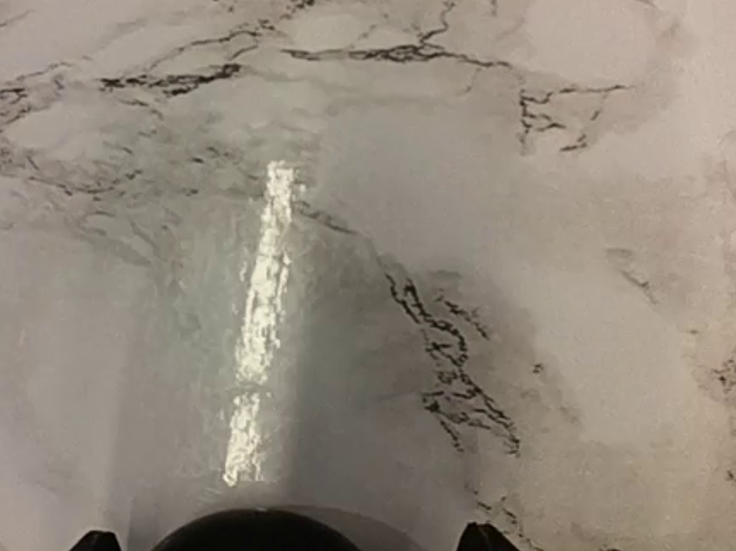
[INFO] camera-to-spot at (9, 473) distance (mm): 101
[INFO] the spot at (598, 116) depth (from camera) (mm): 119
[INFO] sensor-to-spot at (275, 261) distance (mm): 110
